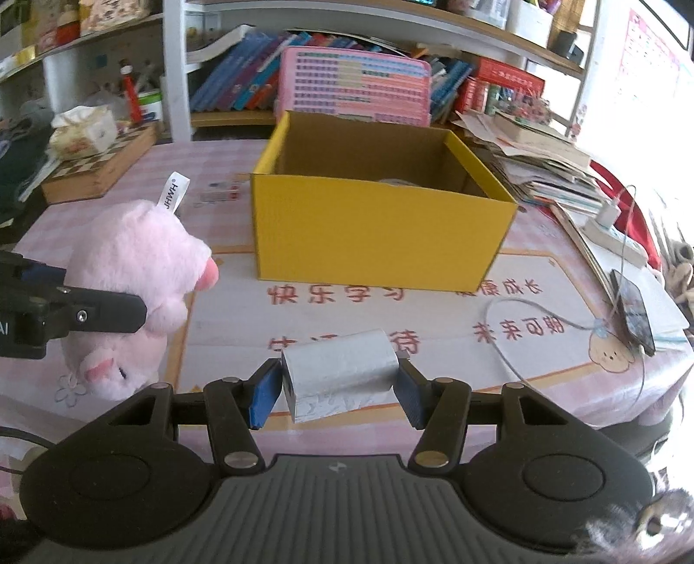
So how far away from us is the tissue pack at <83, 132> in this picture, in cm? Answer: 39.4 cm
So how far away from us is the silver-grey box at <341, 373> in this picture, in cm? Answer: 12.4 cm
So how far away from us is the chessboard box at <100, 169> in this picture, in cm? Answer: 40.7 cm
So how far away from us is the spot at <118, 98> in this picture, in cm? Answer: 53.2 cm
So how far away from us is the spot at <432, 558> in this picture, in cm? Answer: 3.3 cm
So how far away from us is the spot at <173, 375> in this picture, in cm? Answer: 24.1 cm
